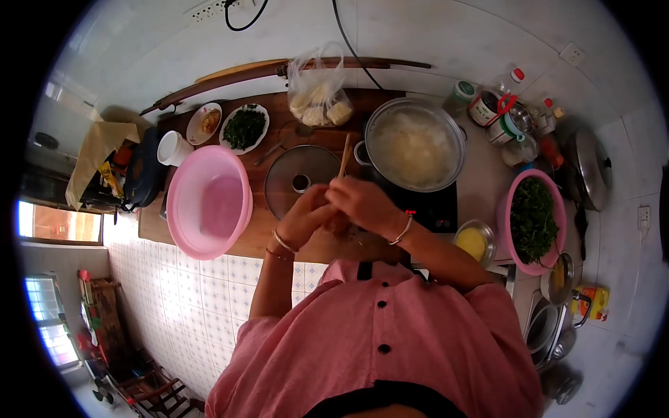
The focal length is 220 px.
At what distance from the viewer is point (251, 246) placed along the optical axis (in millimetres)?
609

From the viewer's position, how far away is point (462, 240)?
61.8cm

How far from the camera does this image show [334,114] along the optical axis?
61.7 centimetres

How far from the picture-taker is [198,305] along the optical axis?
4.625 ft

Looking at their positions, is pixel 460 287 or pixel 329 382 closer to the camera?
pixel 329 382

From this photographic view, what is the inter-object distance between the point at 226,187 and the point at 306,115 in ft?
1.18

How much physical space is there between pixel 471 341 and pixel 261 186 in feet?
2.17

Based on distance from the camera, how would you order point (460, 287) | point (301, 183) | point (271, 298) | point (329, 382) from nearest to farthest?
point (329, 382)
point (460, 287)
point (271, 298)
point (301, 183)

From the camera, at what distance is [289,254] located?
0.36m

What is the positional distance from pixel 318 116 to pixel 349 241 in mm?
391

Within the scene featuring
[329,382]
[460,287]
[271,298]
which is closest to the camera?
[329,382]

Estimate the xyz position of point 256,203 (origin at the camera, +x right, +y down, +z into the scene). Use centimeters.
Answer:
(-29.6, -3.2, 63.5)

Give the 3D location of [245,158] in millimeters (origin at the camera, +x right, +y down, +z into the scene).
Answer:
(-358, -193, 664)

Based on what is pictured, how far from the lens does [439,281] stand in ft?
1.10

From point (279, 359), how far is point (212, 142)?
0.76 metres

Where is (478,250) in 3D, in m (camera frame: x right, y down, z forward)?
(0.416, 0.119, 0.598)

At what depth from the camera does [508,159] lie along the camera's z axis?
2.015ft

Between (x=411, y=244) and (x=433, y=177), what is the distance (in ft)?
0.87

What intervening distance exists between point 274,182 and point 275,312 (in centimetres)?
41.8

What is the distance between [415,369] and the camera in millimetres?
156

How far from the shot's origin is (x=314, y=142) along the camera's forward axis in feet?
2.17

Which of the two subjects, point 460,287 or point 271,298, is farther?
point 271,298
